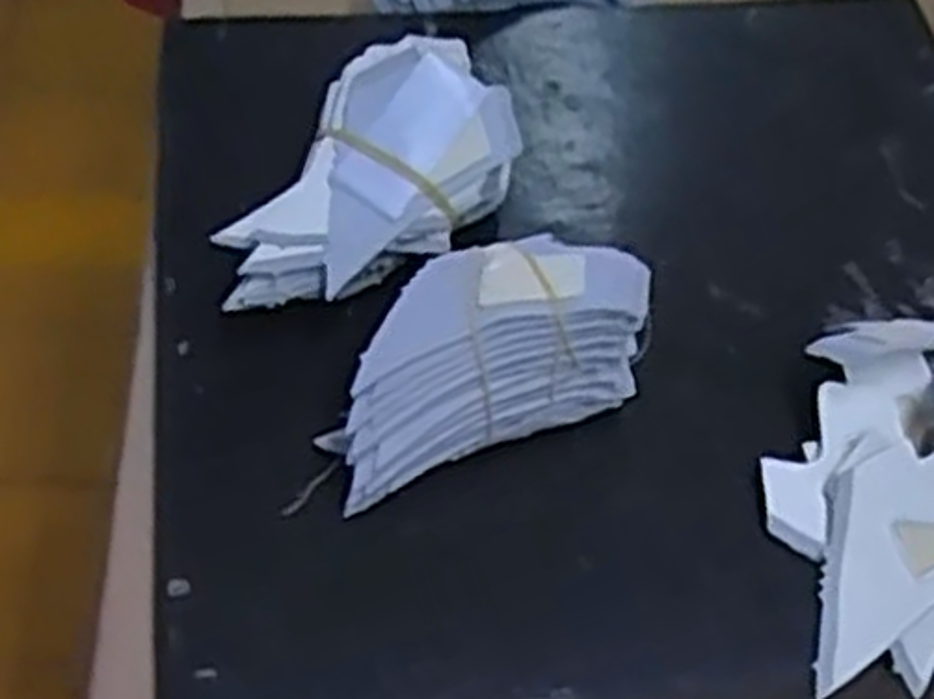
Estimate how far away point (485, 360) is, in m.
0.364
